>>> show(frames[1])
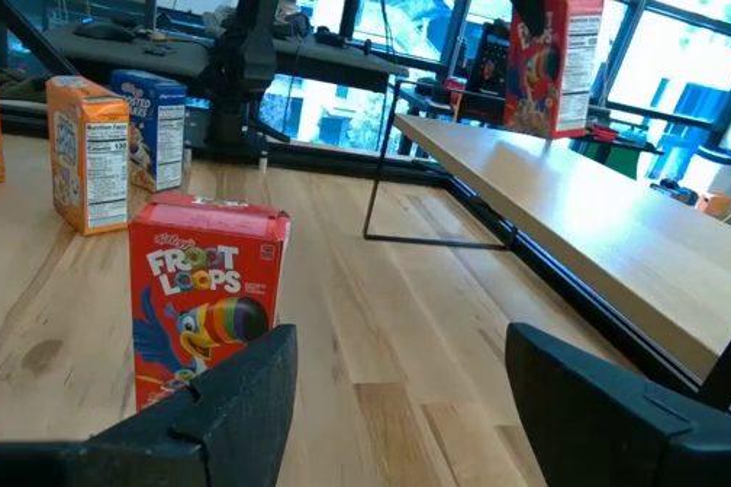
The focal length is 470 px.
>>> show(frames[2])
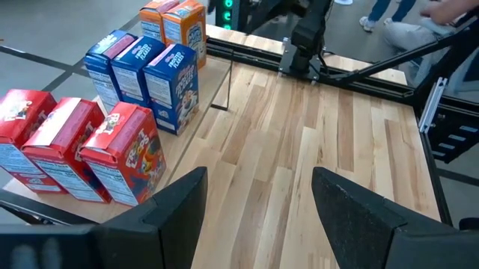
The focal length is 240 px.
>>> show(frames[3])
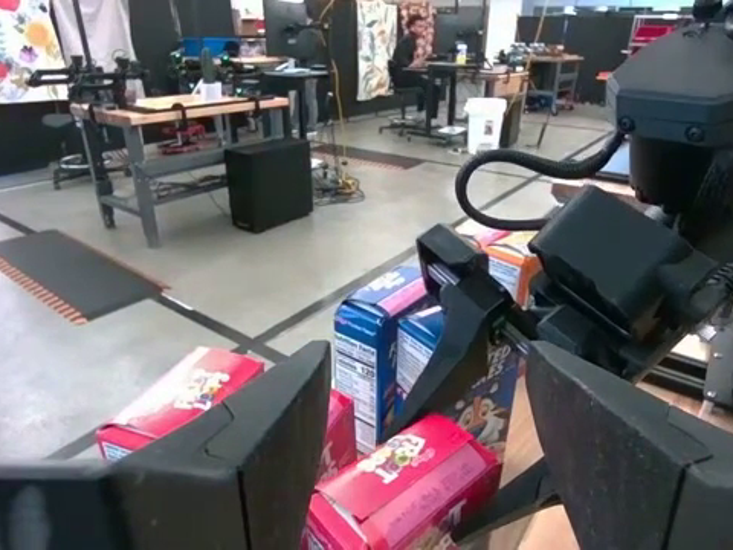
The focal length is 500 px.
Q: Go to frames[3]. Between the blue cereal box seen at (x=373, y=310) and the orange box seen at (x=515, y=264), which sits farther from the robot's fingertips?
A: the orange box
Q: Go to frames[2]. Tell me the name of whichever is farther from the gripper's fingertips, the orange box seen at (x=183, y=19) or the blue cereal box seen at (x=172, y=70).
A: the orange box
